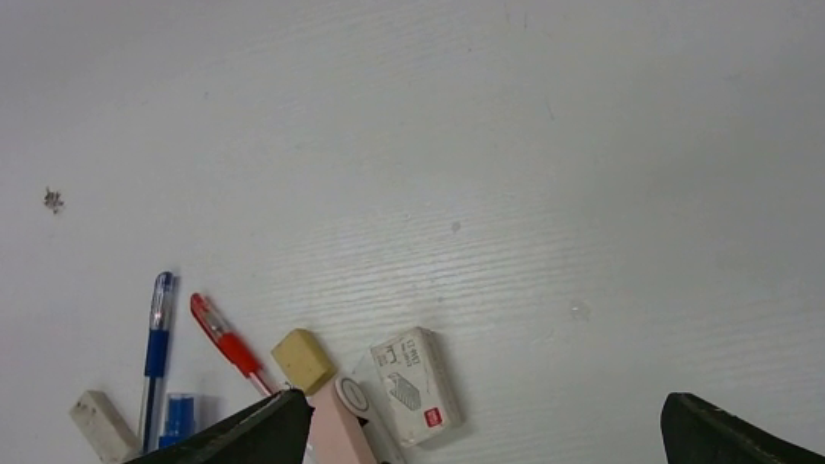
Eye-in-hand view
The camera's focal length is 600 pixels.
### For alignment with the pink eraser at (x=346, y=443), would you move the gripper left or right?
left

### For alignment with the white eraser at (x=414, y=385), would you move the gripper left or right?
left

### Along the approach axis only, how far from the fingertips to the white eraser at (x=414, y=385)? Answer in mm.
roughly 93 mm

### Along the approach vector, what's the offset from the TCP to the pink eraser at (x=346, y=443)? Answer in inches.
roughly 2.5 in

